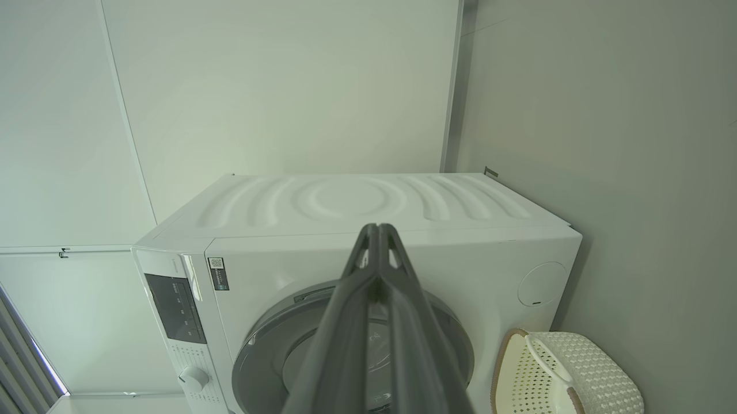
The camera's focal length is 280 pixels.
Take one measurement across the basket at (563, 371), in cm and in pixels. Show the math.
Real size ~ 24.4 cm
Opposite edges: (494, 371), (623, 371)
Size in the image = 623 - 494 = 129 px
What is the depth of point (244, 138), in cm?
100.2
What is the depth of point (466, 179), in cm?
94.9
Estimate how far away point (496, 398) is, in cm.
66.4
